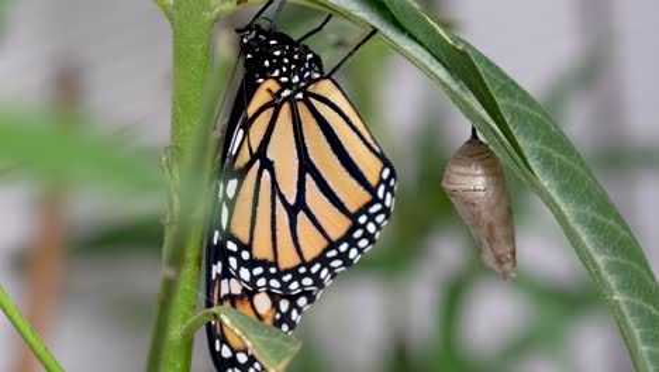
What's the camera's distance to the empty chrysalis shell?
246 millimetres
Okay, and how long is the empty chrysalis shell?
23 millimetres
